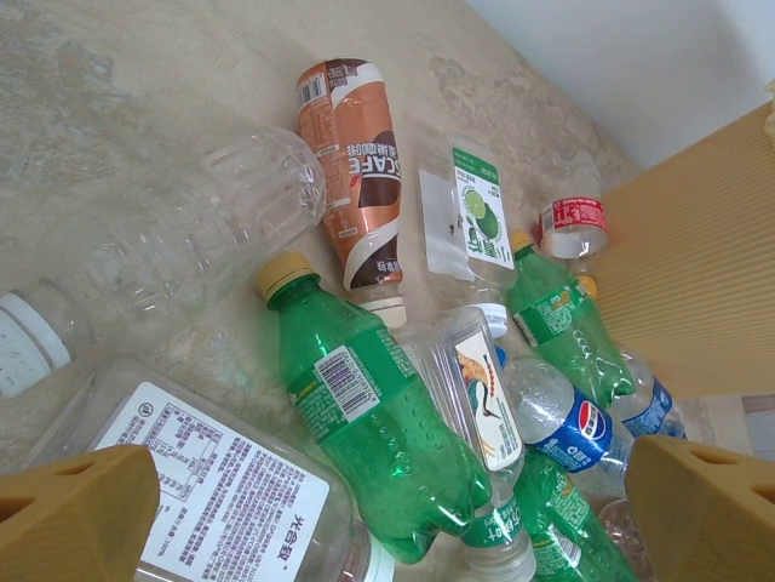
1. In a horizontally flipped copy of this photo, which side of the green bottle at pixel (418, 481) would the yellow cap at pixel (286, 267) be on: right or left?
right
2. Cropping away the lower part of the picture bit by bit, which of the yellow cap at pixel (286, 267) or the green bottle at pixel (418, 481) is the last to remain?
the yellow cap
